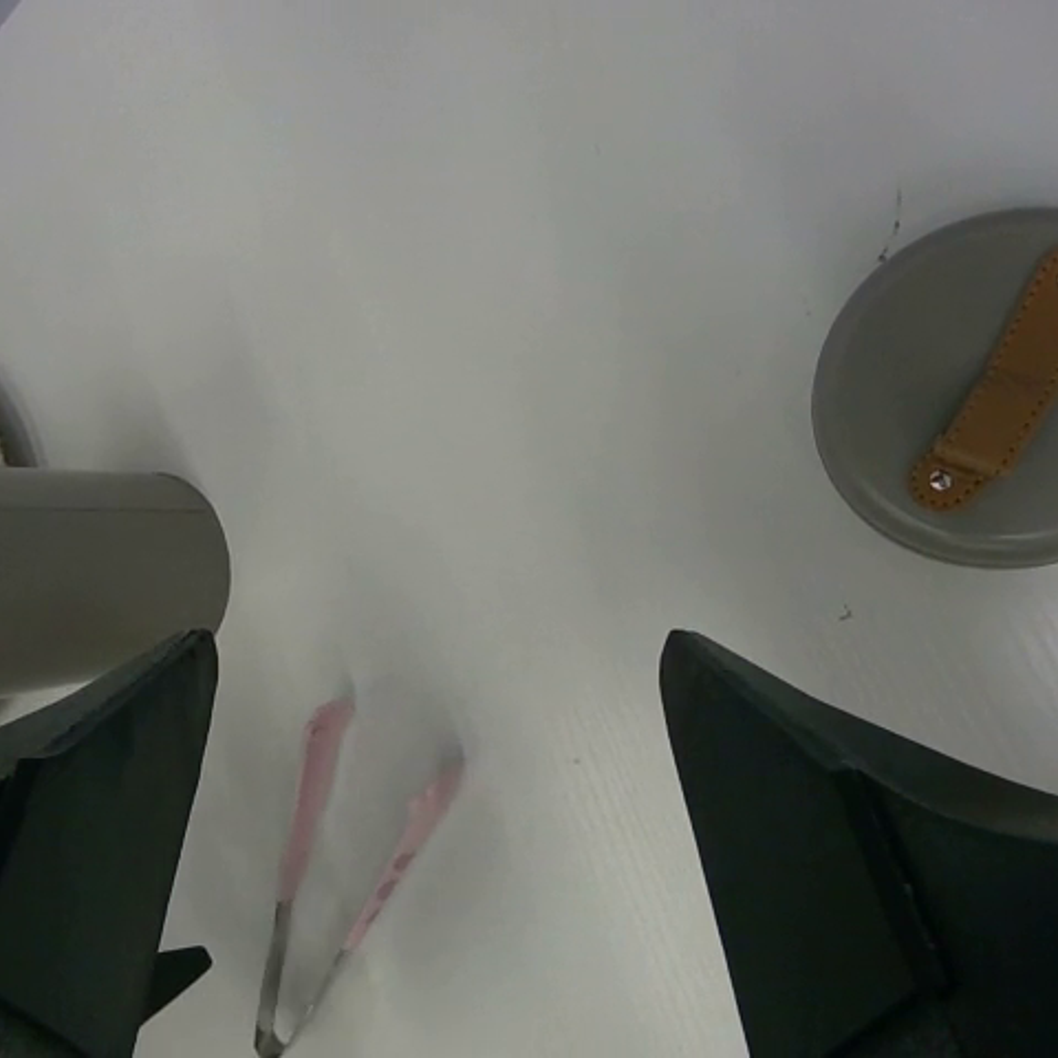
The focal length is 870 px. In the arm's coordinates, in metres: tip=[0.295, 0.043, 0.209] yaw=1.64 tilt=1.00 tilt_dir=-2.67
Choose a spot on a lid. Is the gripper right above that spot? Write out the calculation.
Lid: at (981, 386)
Where the gripper would land: (722, 597)
Offset right in the picture ≈ 0.083 m
Offset up in the picture ≈ 0.064 m
Picture right, in the arm's axes = (cos(yaw), sin(yaw)) = (cos(1.64), sin(1.64)) = (-0.069, 0.998)
Picture up, in the arm's axes = (-sin(yaw), cos(yaw)) = (-0.998, -0.069)
Move = offset right × picture right + offset up × picture up = 0.083 × (-0.069, 0.998) + 0.064 × (-0.998, -0.069) = (-0.070, 0.078) m
Target = tip + move = (0.295, 0.043) + (-0.070, 0.078) = (0.225, 0.121) m
Length of the move = √((-0.070)² + 0.078²) = 0.105 m
Lined up (within 0.02 m)? 0.105 ≥ 0.02, so no
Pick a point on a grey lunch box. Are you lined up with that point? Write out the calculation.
Grey lunch box: at (62, 585)
Where the gripper would land: (722, 597)
Offset right in the picture ≈ -0.246 m
Offset up in the picture ≈ 0.005 m
Picture right, in the arm's axes = (cos(yaw), sin(yaw)) = (cos(1.64), sin(1.64)) = (-0.069, 0.998)
Picture up, in the arm's axes = (-sin(yaw), cos(yaw)) = (-0.998, -0.069)
Move = offset right × picture right + offset up × picture up = -0.246 × (-0.069, 0.998) + 0.005 × (-0.998, -0.069) = (0.012, -0.246) m
Target = tip + move = (0.295, 0.043) + (0.012, -0.246) = (0.307, -0.203) m
Length of the move = √(0.012² + (-0.246)²) = 0.246 m
Lined up (within 0.02 m)? 0.246 ≥ 0.02, so no
